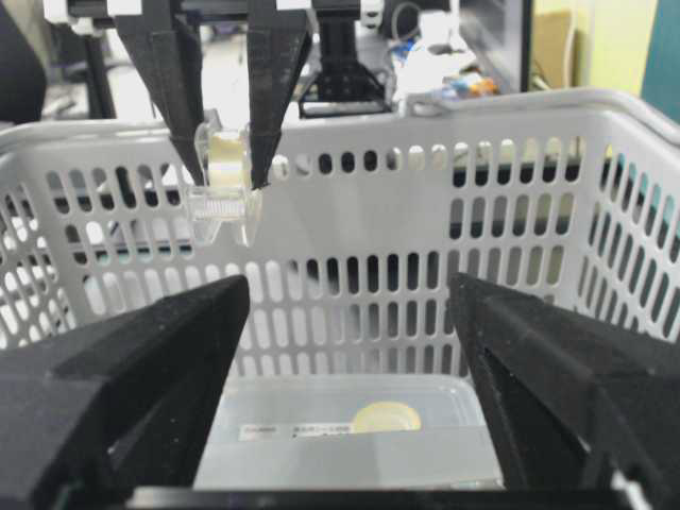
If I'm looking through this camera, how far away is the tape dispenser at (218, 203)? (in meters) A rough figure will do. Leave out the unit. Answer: 0.26
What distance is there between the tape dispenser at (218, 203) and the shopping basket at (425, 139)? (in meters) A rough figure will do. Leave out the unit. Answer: 0.16
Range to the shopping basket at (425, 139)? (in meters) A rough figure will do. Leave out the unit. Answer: 0.39
